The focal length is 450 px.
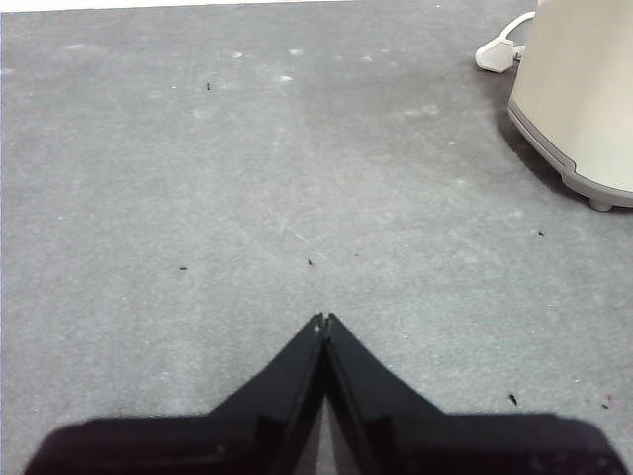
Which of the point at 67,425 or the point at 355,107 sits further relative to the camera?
the point at 355,107

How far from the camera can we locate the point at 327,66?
0.482 meters

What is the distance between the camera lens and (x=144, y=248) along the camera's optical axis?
272 mm

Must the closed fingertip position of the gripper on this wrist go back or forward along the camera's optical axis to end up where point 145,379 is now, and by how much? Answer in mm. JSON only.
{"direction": "forward", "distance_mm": 84}

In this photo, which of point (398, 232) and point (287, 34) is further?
point (287, 34)

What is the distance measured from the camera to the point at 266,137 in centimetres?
37.2

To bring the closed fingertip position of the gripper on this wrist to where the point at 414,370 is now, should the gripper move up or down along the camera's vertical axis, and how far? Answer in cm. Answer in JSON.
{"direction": "down", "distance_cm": 3.3}

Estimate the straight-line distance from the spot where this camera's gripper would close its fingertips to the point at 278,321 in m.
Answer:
0.113

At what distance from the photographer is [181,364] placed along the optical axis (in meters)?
0.214

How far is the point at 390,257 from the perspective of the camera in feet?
0.879

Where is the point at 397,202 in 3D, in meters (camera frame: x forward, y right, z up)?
(0.309, 0.050, 0.025)

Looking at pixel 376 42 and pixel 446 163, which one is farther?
pixel 376 42

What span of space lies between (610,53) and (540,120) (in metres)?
0.070

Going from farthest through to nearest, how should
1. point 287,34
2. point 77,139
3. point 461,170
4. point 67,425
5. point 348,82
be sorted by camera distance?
1. point 287,34
2. point 348,82
3. point 77,139
4. point 461,170
5. point 67,425

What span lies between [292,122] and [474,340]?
0.812ft

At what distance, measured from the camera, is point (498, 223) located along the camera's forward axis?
11.54 inches

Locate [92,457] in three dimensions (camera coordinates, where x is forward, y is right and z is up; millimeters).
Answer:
(52, -27, -25)

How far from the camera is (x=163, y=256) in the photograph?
0.267 meters

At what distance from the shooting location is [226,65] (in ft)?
1.581

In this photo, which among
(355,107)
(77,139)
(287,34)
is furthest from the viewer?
(287,34)

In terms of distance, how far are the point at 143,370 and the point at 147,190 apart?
147 millimetres

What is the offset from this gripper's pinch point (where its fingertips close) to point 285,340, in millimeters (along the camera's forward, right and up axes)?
(100, -20, -21)

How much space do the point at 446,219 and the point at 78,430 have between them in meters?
0.267

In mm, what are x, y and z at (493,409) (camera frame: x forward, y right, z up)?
(199, 74, -75)

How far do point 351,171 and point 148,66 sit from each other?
283 millimetres

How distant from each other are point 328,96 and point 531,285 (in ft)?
0.870

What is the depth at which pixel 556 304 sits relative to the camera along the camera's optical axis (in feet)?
0.798
